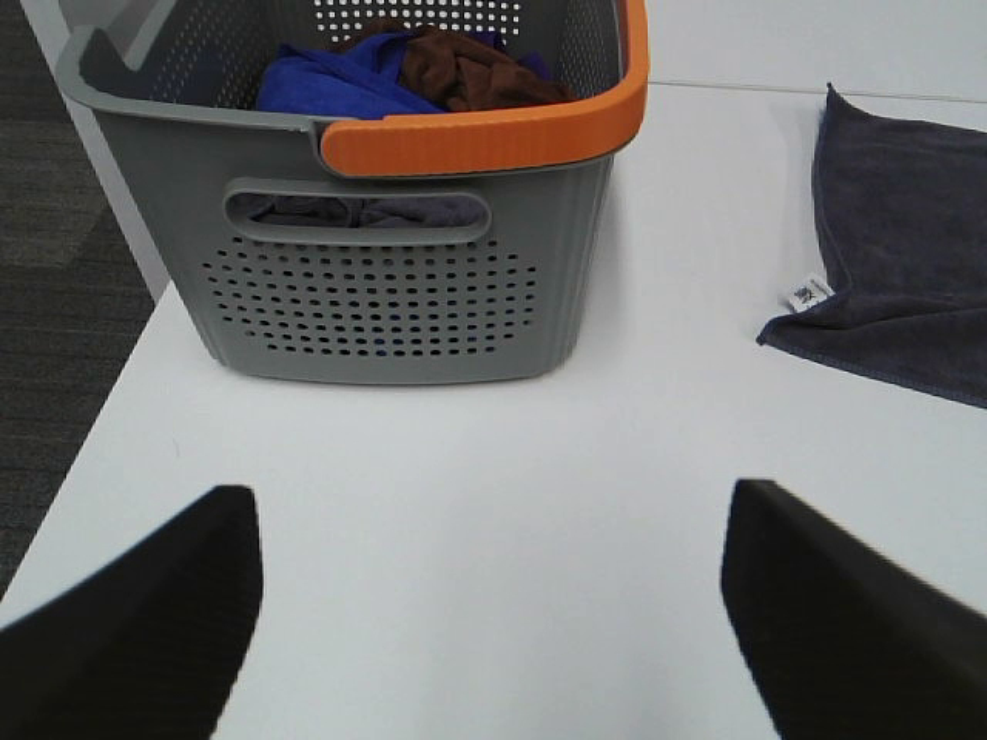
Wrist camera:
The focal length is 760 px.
**fingertips to the small white label at (813, 292), forward component along the gripper's axis only? Measure in centimeters. Leave out the unit.**
37.0

**Which way to the small white label at (813, 292) from the tool tip, left or right?**
right

